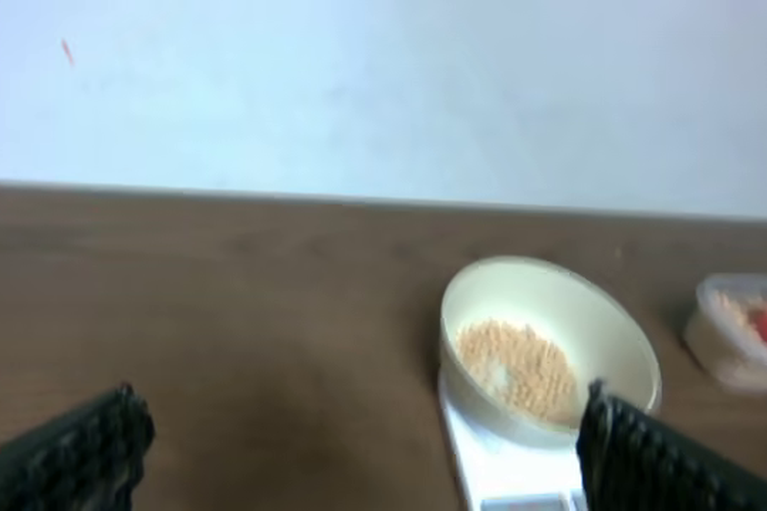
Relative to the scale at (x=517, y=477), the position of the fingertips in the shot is higher.
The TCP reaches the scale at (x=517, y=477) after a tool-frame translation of 113 mm to the right, 232 mm down and 168 mm forward.
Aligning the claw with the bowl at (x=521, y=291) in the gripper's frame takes 141 mm to the right and 144 mm down.
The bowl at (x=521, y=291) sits 424 mm from the camera.
